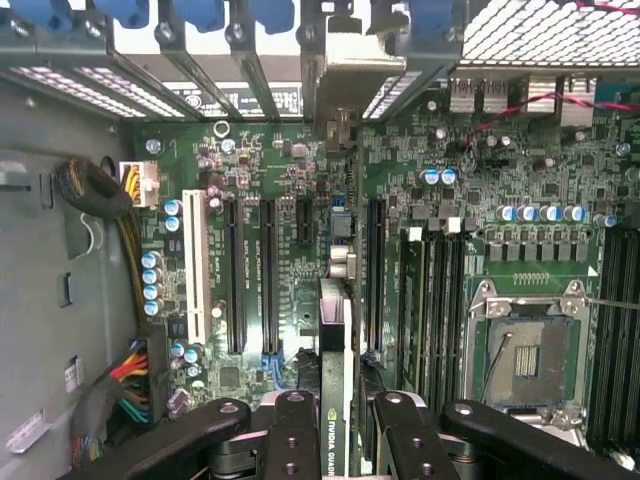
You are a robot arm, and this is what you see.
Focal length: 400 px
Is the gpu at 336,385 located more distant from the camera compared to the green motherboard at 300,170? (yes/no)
No.
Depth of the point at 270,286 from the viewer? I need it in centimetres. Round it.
The depth of the point at 270,286 is 23 cm.
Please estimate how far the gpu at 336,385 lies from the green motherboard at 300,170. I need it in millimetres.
The direct distance between the gpu at 336,385 and the green motherboard at 300,170 works out to 131 mm.
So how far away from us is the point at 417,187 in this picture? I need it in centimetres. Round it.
The estimated depth of the point at 417,187 from the camera is 23 cm.
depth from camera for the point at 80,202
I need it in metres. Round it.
The point at 80,202 lies at roughly 0.16 m from the camera.
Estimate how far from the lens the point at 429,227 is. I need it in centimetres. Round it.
From the lens, the point at 429,227 is about 21 cm away.
